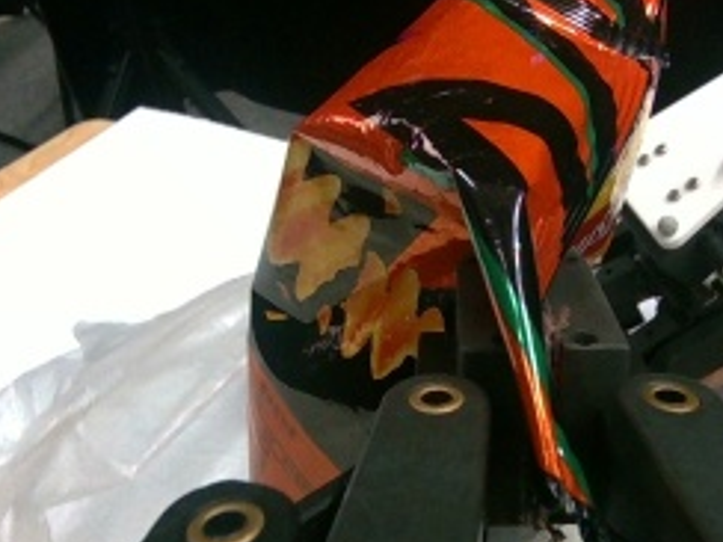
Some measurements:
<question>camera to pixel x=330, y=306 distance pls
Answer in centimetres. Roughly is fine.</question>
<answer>11 centimetres</answer>
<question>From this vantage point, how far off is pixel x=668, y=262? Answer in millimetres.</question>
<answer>225 millimetres</answer>
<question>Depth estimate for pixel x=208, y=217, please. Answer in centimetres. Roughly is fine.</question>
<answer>47 centimetres</answer>
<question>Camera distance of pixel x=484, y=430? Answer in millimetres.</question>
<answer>68 millimetres</answer>
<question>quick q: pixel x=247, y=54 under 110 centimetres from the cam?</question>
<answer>nope</answer>
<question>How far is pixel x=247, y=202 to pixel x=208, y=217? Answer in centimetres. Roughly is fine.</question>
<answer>3 centimetres</answer>
